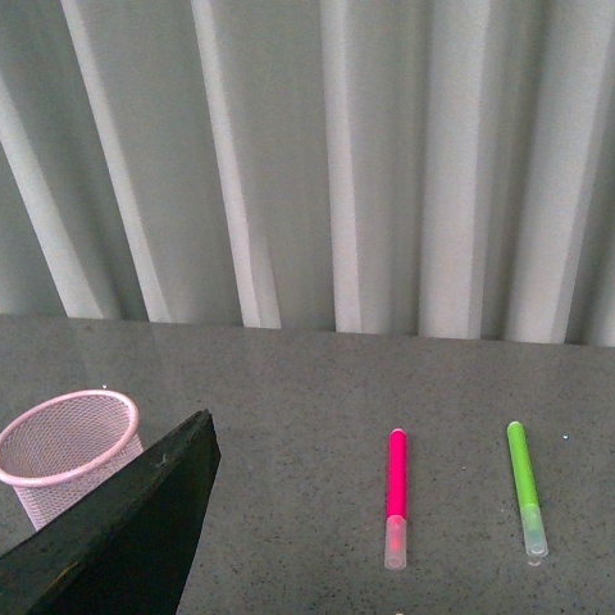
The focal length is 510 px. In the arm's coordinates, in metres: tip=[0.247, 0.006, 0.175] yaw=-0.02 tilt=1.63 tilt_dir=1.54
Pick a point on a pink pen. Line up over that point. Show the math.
Pink pen: pixel (396, 467)
Spot straight below the gripper: below the image
Error right in the image ≈ 0.003 m
Error up in the image ≈ 0.248 m
Image right, in the arm's axes = (cos(yaw), sin(yaw)) = (cos(-0.02), sin(-0.02)) = (1.000, -0.020)
Image up, in the arm's axes = (-sin(yaw), cos(yaw)) = (0.020, 1.000)
Move = error right × image right + error up × image up = 0.003 × (1.000, -0.020) + 0.248 × (0.020, 1.000) = (0.008, 0.248) m
Goal = tip + move = (0.247, 0.006) + (0.008, 0.248) = (0.255, 0.254) m
Length of the move = √(0.008² + 0.248²) = 0.248 m
Lined up before moving (within 0.02 m)? 0.248 ≥ 0.02, so no
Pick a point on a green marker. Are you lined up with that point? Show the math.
Green marker: pixel (519, 451)
Spot straight below the gripper: below the image
Error right in the image ≈ 0.112 m
Error up in the image ≈ 0.265 m
Image right, in the arm's axes = (cos(yaw), sin(yaw)) = (cos(-0.02), sin(-0.02)) = (1.000, -0.020)
Image up, in the arm's axes = (-sin(yaw), cos(yaw)) = (0.020, 1.000)
Move = error right × image right + error up × image up = 0.112 × (1.000, -0.020) + 0.265 × (0.020, 1.000) = (0.117, 0.263) m
Goal = tip + move = (0.247, 0.006) + (0.117, 0.263) = (0.364, 0.269) m
Length of the move = √(0.117² + 0.263²) = 0.288 m
Lined up (within 0.02 m)? 0.288 ≥ 0.02, so no
